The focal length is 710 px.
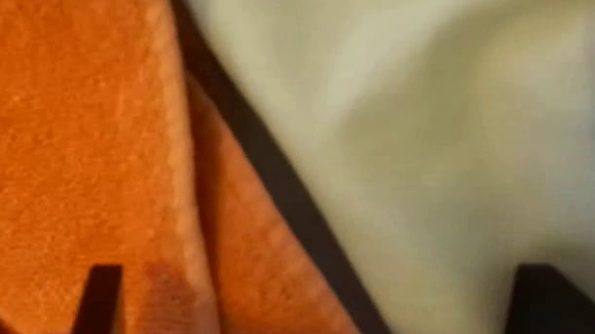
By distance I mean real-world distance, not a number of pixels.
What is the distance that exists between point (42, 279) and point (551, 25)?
128 mm

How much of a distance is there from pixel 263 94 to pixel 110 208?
0.150 ft

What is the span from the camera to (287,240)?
0.157 meters

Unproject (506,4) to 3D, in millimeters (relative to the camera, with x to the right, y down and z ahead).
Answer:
(37, -29, 141)

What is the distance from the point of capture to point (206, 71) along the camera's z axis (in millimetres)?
164

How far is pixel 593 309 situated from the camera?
0.466 ft

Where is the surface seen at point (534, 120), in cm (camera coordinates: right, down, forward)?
(4.4, -0.8, 14.6)

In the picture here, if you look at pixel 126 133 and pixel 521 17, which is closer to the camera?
pixel 521 17

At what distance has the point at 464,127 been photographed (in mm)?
150

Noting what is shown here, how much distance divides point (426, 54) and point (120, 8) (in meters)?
0.064

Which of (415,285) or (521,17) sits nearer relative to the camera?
(521,17)

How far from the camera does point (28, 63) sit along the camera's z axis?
0.171 meters

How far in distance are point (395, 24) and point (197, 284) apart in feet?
0.224

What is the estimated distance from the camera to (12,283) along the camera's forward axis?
18.0 cm

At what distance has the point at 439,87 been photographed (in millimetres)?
148

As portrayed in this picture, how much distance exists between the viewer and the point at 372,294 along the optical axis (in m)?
0.166

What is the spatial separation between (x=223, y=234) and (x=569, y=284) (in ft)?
0.229

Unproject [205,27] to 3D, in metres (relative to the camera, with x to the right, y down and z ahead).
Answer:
(-0.020, -0.031, 0.159)

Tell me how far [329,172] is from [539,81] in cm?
4.4

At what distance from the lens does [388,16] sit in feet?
0.484
